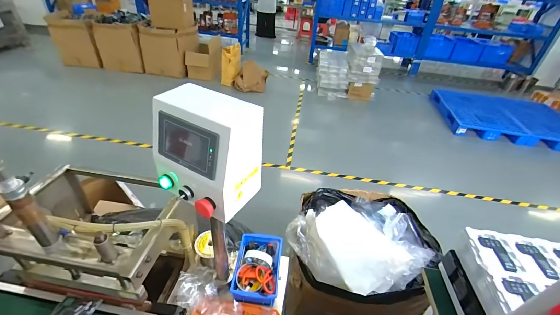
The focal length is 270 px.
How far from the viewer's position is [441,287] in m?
0.866

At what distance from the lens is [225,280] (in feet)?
2.566

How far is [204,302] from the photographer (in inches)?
29.31

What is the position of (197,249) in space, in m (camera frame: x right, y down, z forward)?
(-0.248, 0.278, 0.801)

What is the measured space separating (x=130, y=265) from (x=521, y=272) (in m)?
0.916

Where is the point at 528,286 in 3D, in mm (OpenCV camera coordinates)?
(588, 304, 627)

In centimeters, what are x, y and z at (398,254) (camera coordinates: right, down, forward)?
(45.7, 37.1, 102.1)

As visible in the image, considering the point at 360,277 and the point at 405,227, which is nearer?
the point at 360,277

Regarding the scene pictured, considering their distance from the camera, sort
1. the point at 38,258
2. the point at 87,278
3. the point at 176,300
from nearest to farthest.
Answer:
the point at 38,258 < the point at 87,278 < the point at 176,300

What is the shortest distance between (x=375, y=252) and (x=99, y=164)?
2.528 m

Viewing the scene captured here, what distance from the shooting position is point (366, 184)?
2.245m

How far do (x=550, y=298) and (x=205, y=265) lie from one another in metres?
0.802

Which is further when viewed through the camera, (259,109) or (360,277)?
(360,277)

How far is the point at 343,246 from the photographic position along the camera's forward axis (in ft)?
3.396

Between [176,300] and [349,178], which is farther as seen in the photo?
[349,178]

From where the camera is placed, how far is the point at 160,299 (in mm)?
756

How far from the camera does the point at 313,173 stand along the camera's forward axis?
232.8cm

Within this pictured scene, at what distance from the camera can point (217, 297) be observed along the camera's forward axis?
30.22 inches

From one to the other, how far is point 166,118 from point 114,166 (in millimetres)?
2407

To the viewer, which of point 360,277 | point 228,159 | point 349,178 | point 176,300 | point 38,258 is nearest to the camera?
point 228,159

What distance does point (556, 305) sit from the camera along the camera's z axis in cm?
44.8

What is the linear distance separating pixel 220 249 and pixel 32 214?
1.309ft

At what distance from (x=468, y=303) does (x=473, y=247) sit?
0.501ft
